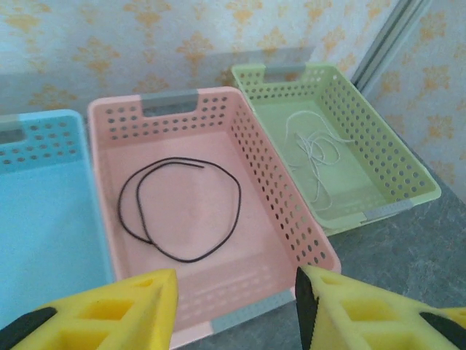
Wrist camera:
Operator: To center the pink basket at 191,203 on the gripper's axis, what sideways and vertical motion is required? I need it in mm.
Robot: left: 56 millimetres / down: 132 millimetres
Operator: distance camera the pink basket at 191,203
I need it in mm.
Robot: 389 millimetres
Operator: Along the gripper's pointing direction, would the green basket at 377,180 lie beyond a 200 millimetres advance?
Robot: yes
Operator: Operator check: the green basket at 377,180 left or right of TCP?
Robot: right
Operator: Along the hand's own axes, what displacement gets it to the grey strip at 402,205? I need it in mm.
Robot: right: 209 millimetres / down: 115 millimetres / forward: 235 millimetres
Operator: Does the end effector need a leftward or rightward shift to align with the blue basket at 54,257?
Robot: left
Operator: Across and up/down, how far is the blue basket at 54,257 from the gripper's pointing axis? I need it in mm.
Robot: left: 199 millimetres / down: 148 millimetres
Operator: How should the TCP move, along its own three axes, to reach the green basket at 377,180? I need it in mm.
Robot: right: 237 millimetres / down: 139 millimetres / forward: 353 millimetres
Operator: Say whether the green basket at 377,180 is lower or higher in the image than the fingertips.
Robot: higher
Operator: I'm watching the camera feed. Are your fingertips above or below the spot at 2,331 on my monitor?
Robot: above
